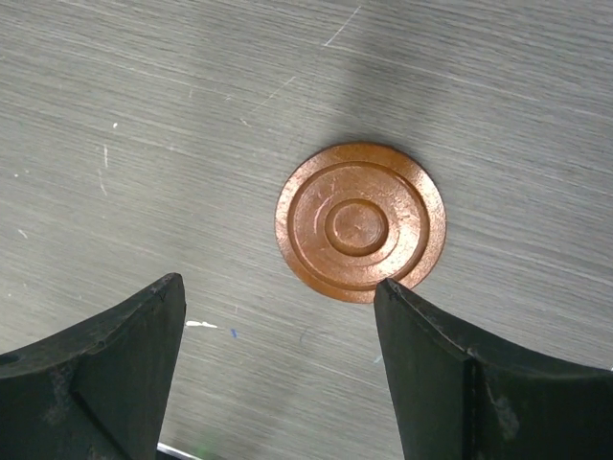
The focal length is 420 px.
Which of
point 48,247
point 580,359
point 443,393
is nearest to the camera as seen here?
point 443,393

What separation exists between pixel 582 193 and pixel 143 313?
0.253 meters

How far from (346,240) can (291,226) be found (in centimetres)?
3.7

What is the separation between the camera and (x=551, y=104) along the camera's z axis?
23.4 cm

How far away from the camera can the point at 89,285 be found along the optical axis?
1.116 ft

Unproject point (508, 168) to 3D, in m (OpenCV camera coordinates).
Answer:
(0.119, -0.036, 0.250)

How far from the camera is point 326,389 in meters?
0.334

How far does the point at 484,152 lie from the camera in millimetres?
249

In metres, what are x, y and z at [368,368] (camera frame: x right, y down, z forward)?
(0.047, 0.107, 0.320)

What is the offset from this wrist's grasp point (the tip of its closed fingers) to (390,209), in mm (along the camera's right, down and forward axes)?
(62, -33, 114)

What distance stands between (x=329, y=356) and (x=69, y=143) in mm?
253

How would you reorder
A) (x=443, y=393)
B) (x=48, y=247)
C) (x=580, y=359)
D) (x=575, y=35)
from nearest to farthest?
(x=443, y=393)
(x=575, y=35)
(x=580, y=359)
(x=48, y=247)

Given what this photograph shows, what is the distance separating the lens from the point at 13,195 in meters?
0.322

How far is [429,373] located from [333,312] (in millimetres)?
215

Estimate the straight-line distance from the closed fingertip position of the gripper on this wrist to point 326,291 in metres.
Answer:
0.149

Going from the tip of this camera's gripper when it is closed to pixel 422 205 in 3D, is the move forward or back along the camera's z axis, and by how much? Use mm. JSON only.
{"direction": "forward", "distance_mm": 109}

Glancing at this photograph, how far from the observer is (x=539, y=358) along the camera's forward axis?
7.9 centimetres

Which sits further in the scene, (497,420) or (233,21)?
(233,21)

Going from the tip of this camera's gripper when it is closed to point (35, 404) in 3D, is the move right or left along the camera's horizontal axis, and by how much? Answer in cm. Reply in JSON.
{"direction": "left", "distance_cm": 3.1}

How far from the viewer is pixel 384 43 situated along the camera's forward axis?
237 millimetres

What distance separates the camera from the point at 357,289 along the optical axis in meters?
0.288

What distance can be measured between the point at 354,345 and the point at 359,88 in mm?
184

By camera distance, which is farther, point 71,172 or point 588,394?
point 71,172

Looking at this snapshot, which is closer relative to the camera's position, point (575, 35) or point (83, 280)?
point (575, 35)

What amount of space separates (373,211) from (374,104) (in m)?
0.065

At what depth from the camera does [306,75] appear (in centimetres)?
25.1

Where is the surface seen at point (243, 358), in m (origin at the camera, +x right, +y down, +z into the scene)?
(-0.052, 0.106, 0.339)
